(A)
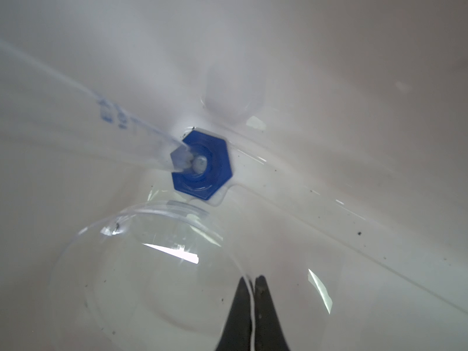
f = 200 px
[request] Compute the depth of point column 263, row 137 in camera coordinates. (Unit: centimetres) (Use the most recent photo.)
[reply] 13.2 centimetres
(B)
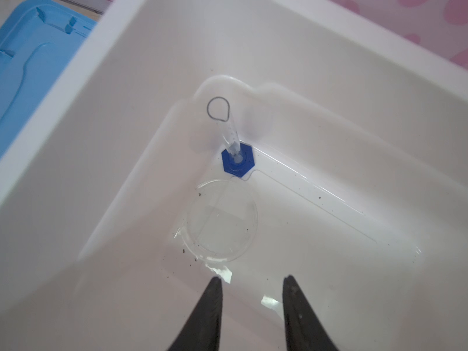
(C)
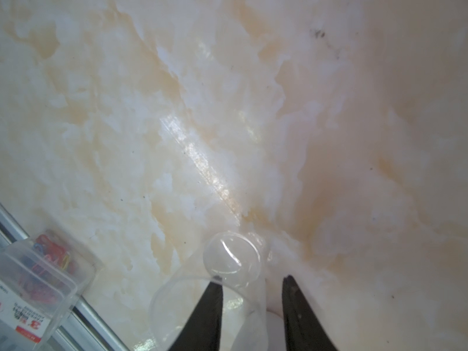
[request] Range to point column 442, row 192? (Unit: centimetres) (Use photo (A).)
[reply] 11.3 centimetres
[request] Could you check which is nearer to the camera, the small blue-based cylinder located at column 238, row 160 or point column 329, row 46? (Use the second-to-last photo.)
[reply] point column 329, row 46
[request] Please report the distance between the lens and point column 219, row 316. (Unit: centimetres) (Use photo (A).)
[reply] 13.1 centimetres
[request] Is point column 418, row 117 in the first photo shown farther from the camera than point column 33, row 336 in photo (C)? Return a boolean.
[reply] false
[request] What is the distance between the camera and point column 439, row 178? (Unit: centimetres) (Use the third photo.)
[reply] 8.8 centimetres
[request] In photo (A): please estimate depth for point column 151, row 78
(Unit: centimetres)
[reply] 14.7 centimetres
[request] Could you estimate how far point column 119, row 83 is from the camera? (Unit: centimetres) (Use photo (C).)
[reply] 11.7 centimetres
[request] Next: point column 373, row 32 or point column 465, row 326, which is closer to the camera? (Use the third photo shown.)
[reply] point column 373, row 32
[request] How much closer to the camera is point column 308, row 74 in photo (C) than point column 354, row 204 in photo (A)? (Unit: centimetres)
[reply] 2.9 centimetres
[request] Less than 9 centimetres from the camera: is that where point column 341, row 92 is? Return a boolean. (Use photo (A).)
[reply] false
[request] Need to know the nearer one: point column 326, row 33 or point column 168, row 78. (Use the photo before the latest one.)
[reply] point column 326, row 33
